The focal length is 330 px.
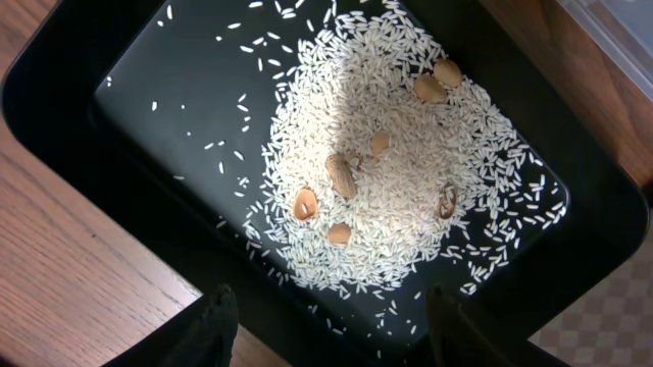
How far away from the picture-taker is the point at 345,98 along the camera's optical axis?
182 millimetres

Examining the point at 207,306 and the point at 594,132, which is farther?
the point at 594,132

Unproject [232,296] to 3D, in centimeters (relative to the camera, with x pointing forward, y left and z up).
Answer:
(9.3, 2.7, -3.1)

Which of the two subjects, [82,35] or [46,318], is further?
[46,318]

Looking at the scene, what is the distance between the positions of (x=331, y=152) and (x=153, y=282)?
14.2 centimetres

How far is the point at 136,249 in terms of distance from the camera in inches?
8.12

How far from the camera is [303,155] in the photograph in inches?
7.43

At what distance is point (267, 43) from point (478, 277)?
0.618 ft

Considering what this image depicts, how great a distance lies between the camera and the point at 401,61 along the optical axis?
0.18 meters

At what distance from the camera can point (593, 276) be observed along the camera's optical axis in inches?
6.68

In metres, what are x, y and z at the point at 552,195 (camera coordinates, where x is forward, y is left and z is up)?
(0.197, -0.134, -0.007)

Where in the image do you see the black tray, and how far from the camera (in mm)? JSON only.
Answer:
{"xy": [56, 107], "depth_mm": 168}

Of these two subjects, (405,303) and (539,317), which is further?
(405,303)

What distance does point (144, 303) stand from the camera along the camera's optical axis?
215mm

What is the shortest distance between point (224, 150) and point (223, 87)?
3.5 centimetres

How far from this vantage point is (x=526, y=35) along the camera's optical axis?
0.595 feet

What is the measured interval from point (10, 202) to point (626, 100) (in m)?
0.37

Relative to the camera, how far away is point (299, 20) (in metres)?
0.18
